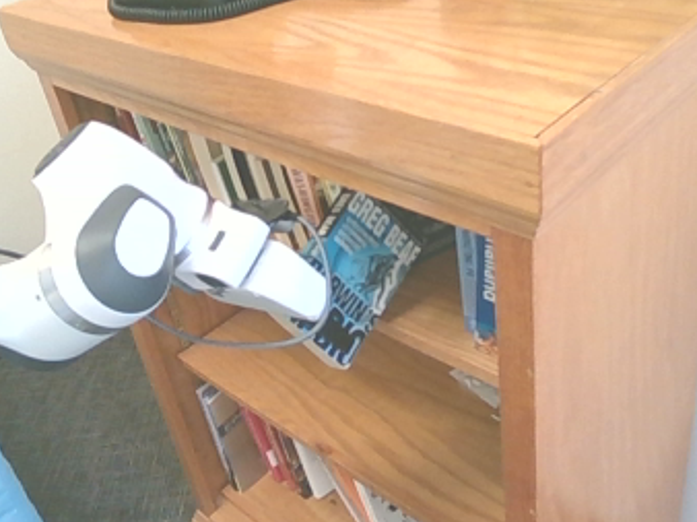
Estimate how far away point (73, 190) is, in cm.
64.6
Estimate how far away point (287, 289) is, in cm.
70.3
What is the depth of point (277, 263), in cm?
70.3
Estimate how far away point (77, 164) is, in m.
0.654
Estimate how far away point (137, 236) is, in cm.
63.5
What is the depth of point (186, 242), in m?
0.710
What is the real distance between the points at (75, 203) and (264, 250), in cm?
16.4
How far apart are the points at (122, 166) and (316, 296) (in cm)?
19.9
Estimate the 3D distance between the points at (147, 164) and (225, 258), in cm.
10.4
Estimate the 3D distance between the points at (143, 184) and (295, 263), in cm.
14.5
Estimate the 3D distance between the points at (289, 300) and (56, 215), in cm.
20.3
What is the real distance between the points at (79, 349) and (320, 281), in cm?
21.0
